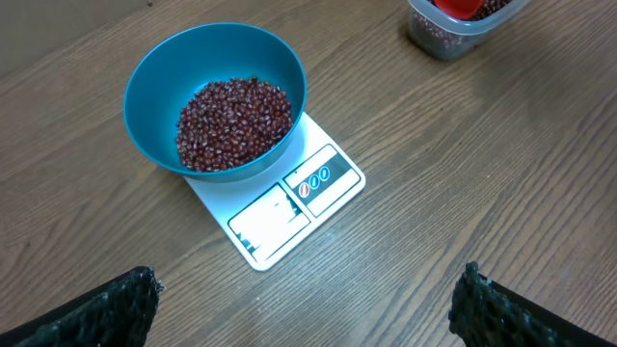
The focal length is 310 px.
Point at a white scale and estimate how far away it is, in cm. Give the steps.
Pixel: (271, 207)
Endpoints: (221, 227), (335, 142)
Size in pixels = √((335 - 221)² + (227 - 142)²) = 142 px
True size ≈ 15.2 cm
Depth = focal length × true size / size in pixels = 310 × 15.2 / 142 = 33.2 cm
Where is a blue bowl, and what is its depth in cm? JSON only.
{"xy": [222, 51], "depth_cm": 33.9}
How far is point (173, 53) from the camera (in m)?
0.32
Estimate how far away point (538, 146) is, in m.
0.37
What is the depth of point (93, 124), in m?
0.40
